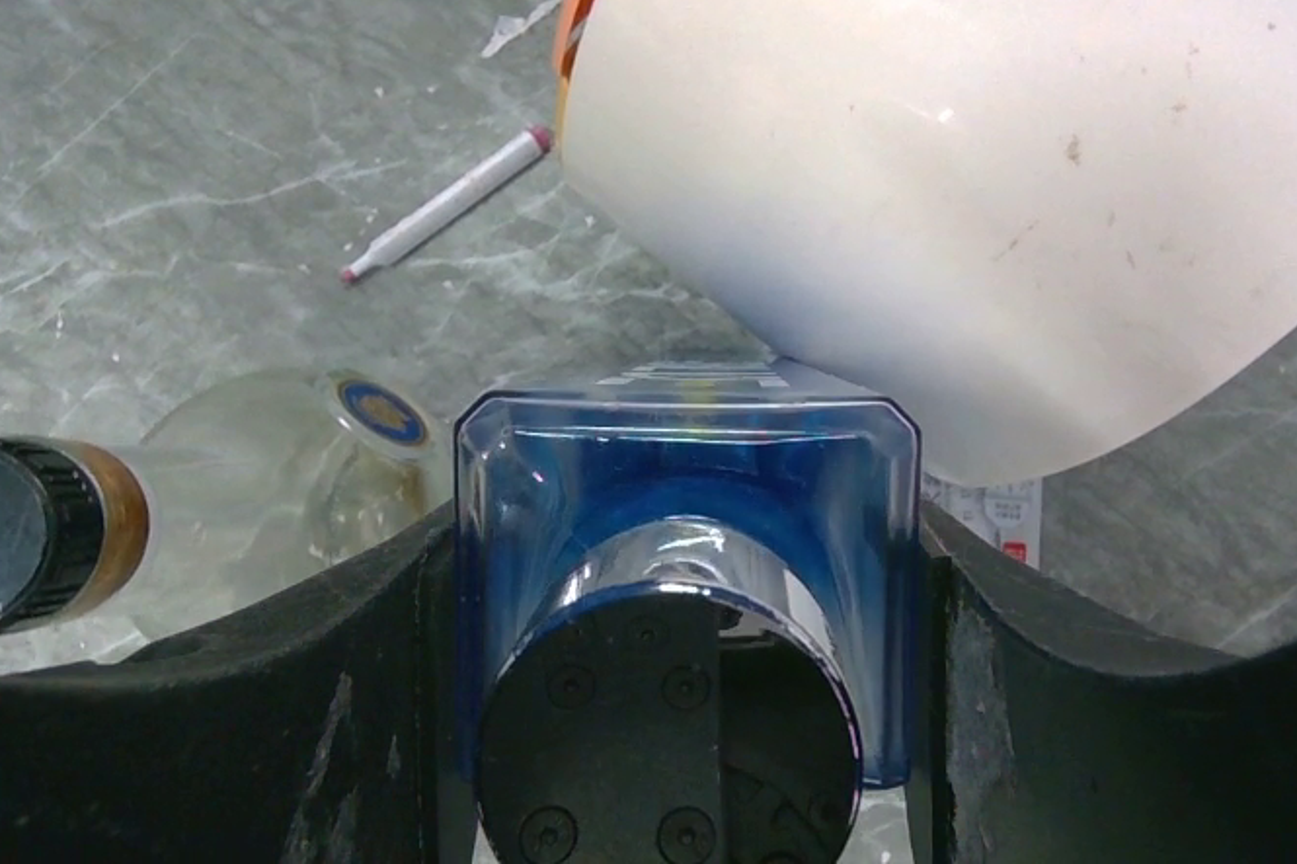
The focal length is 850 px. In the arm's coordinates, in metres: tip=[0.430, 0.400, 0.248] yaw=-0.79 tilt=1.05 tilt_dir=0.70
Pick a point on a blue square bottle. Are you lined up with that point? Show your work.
Blue square bottle: pixel (683, 474)
Going straight down, the gripper lands at: (702, 498)
Error right in the image ~ -0.006 m
Error up in the image ~ 0.001 m
Image right, in the arm's axes = (cos(yaw), sin(yaw)) = (cos(-0.79), sin(-0.79)) = (0.704, -0.710)
Image up, in the arm's axes = (-sin(yaw), cos(yaw)) = (0.710, 0.704)
Move = error right * image right + error up * image up = -0.006 * (0.704, -0.710) + 0.001 * (0.710, 0.704) = (-0.004, 0.005) m
New position = tip + move = (0.430, 0.400) + (-0.004, 0.005) = (0.426, 0.405) m
Distance to move = sqrt((-0.004)**2 + 0.005**2) = 0.006 m
Lined up (within 0.02 m)? 0.006 < 0.02, so yes
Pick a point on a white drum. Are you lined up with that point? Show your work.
White drum: pixel (1063, 180)
Going straight down, the gripper lands at: (702, 498)
Error right in the image ~ 0.076 m
Error up in the image ~ 0.067 m
Image right, in the arm's axes = (cos(yaw), sin(yaw)) = (cos(-0.79), sin(-0.79)) = (0.704, -0.710)
Image up, in the arm's axes = (-sin(yaw), cos(yaw)) = (0.710, 0.704)
Move = error right * image right + error up * image up = 0.076 * (0.704, -0.710) + 0.067 * (0.710, 0.704) = (0.101, -0.007) m
New position = tip + move = (0.430, 0.400) + (0.101, -0.007) = (0.531, 0.393) m
Distance to move = sqrt(0.101**2 + (-0.007)**2) = 0.101 m
Lined up (within 0.02 m)? 0.101 >= 0.02, so no
